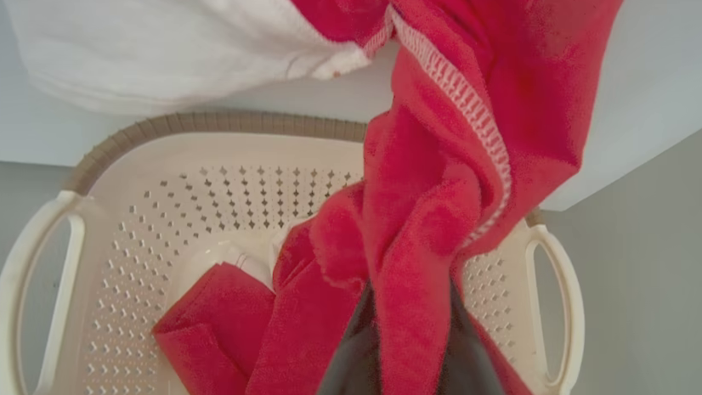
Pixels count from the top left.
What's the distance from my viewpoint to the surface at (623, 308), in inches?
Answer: 18.0
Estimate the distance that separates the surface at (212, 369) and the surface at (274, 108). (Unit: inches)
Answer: 7.7
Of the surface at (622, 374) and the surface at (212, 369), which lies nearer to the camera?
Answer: surface at (212, 369)
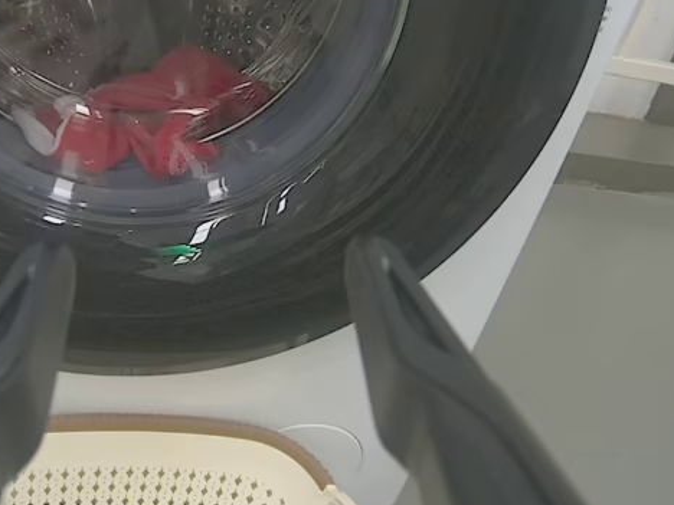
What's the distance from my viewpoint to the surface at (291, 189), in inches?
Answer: 18.2
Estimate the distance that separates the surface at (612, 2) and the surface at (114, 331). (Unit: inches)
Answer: 14.8
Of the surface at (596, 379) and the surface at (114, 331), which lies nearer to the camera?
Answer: surface at (114, 331)
